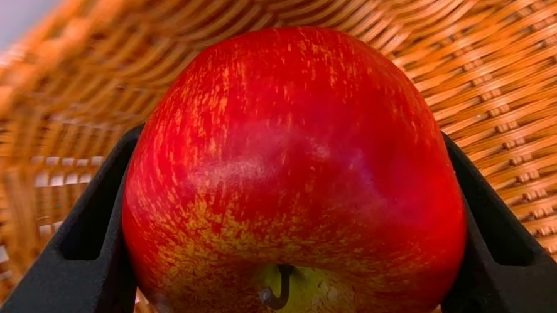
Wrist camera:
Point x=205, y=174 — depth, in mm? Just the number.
65

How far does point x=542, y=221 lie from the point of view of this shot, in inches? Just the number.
6.0

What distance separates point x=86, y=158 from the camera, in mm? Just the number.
160

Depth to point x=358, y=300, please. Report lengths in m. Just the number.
0.082

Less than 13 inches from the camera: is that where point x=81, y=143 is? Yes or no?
yes

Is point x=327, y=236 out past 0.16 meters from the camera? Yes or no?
no

